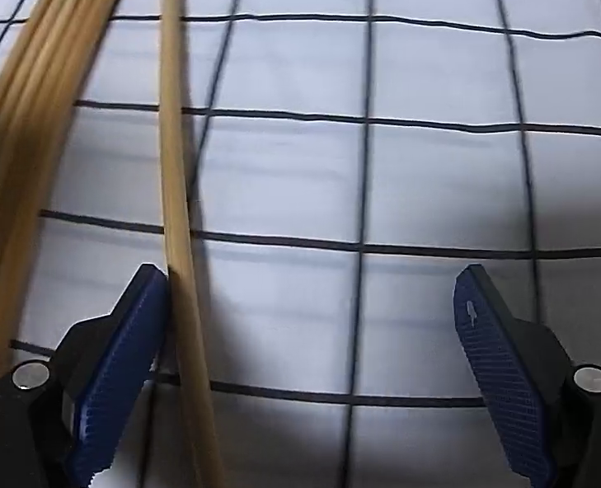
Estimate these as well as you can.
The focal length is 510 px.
Prompt: Which has the lower depth value, the spot at pixel x=471, y=39 or the spot at pixel x=11, y=288?
Response: the spot at pixel x=11, y=288

Prompt: Seen from the camera, which is farther off, the spot at pixel x=34, y=124 or the spot at pixel x=308, y=407?
Response: the spot at pixel x=34, y=124

Prompt: In this picture, how far from the camera is the spot at pixel x=439, y=97? Give it in centimetres.
Response: roughly 14.4 cm

Prompt: Guess how far the spot at pixel x=380, y=292 is from the lens. Give it in centimetres.
Response: roughly 12.6 cm

Prompt: Please determine how far apart the spot at pixel x=380, y=292 and the spot at pixel x=368, y=116 are. Give it in centimetres.
Response: roughly 5.2 cm

